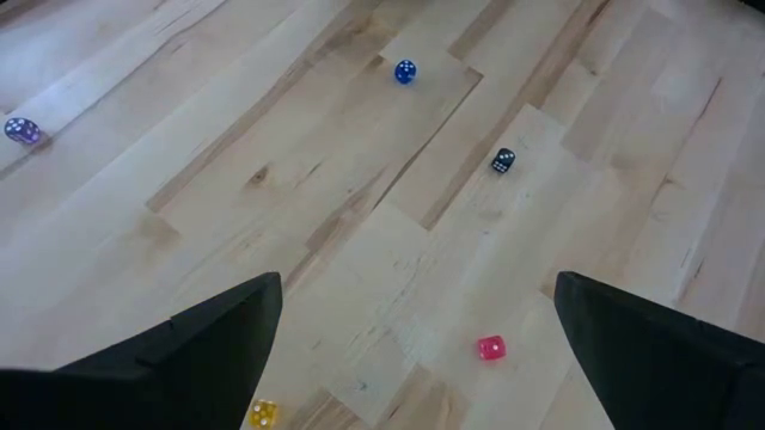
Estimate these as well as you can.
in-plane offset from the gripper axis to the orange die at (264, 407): 8.4 centimeters to the left; 13.2 centimeters down.
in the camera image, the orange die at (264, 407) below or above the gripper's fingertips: Below.
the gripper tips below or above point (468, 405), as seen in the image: Above.
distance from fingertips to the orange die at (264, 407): 17.8 centimeters.
